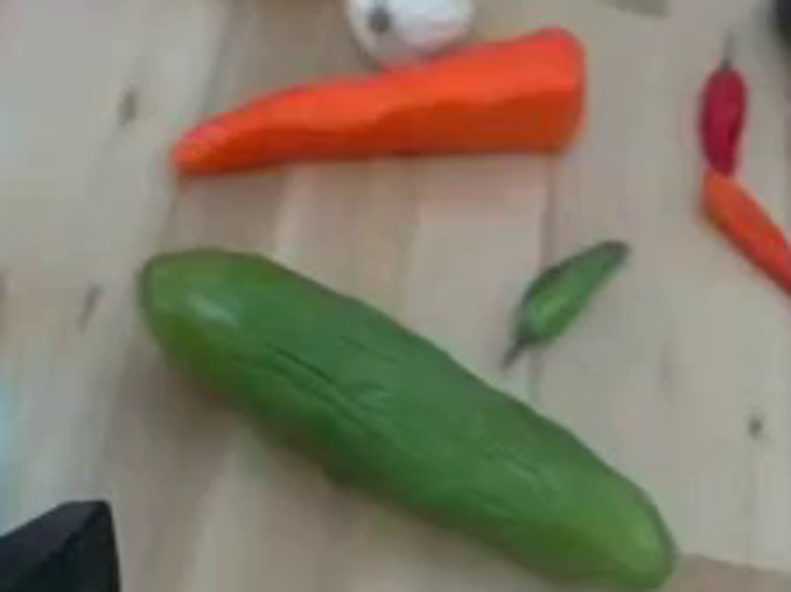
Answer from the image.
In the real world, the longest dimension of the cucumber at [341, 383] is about 6.4 inches.
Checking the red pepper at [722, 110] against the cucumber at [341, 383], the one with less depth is the cucumber.
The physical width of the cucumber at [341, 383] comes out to 1.7 inches.
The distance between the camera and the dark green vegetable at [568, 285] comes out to 14.5 inches.
